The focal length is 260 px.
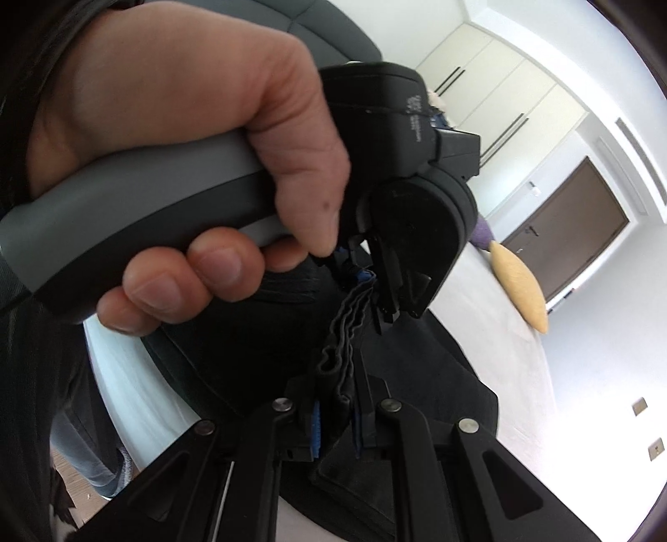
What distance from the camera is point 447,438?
0.189 feet

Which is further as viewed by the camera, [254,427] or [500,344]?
[500,344]

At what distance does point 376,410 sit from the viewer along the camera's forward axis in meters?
0.072

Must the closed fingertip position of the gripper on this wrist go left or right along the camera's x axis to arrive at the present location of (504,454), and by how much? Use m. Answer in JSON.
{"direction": "right", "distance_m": 0.046}

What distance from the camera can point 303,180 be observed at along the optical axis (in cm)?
6.8

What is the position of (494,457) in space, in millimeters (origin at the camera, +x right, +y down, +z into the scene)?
(43, 49, 44)

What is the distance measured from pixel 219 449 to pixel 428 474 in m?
0.056

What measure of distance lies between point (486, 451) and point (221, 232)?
0.097m

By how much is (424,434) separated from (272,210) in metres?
0.084

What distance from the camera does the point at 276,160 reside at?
64mm

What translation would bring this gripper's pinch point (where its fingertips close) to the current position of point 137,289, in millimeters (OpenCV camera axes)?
(-50, -34, -81)

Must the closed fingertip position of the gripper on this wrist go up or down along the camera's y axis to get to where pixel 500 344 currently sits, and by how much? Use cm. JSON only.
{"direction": "down", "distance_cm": 9.0}

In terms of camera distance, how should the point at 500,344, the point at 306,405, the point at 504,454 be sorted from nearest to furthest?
1. the point at 504,454
2. the point at 306,405
3. the point at 500,344

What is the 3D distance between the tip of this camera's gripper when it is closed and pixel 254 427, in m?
0.072

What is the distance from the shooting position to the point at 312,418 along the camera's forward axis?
2.90 inches

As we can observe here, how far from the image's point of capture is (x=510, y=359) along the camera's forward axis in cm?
38.2

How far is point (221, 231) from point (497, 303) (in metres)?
0.627

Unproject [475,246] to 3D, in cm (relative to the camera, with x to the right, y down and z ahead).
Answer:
(45.2, -10.0, 70.3)

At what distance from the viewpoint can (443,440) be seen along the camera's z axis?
57 millimetres

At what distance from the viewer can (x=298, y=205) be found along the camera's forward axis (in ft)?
0.235

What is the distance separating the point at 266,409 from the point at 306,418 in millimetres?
14

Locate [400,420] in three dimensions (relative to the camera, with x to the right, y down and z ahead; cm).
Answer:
(2.0, 4.3, 6.5)

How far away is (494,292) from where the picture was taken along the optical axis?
21.70 inches

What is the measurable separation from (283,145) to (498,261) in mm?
801

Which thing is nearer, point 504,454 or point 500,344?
point 504,454

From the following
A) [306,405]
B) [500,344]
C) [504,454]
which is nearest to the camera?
[504,454]

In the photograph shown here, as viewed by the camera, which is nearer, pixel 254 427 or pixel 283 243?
pixel 254 427
